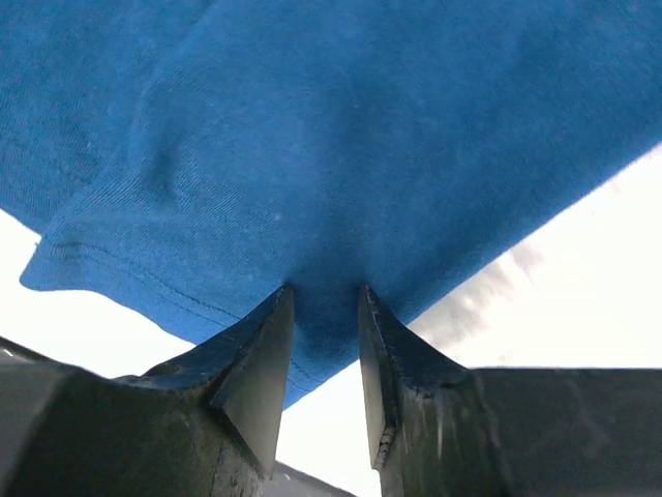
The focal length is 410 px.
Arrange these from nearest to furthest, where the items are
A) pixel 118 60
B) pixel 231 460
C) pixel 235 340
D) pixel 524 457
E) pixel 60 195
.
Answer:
pixel 524 457
pixel 231 460
pixel 235 340
pixel 118 60
pixel 60 195

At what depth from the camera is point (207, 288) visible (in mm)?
147

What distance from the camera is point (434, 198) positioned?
0.125m

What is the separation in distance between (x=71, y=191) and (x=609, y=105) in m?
0.166

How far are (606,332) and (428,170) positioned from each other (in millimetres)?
95

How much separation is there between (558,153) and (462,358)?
8.7 cm

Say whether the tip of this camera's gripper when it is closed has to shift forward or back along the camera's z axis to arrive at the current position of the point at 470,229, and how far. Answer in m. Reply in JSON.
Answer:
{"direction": "back", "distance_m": 0.022}

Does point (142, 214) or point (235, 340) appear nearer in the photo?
point (235, 340)

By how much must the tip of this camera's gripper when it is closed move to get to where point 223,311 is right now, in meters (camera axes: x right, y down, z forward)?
(-0.038, 0.006, 0.002)

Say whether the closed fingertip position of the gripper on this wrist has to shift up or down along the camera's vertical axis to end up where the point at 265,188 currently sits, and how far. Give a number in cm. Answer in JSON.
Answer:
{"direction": "up", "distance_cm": 3.7}

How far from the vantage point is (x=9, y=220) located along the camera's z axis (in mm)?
144

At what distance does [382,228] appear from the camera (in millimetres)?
132

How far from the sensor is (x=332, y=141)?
0.119 meters

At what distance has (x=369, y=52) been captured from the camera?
0.106 m

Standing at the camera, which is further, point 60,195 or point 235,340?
point 60,195

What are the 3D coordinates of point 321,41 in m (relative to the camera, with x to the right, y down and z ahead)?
(-0.005, -0.053, 0.106)

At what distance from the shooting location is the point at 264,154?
0.404 feet

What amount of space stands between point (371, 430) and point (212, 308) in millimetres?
77

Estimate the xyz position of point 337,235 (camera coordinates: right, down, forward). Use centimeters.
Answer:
(-0.1, -0.4, 13.4)

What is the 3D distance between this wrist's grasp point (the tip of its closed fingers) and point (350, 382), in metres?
0.050

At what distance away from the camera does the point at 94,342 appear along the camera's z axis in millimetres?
177

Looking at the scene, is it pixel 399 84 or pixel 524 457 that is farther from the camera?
pixel 399 84

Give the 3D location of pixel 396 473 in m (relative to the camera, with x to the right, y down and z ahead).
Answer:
(0.010, 0.040, 0.070)

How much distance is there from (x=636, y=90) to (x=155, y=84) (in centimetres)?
13.0

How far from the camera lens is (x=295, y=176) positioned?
0.125 metres

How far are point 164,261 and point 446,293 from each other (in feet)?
0.324

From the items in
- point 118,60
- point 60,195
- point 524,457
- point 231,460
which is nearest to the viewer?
point 524,457
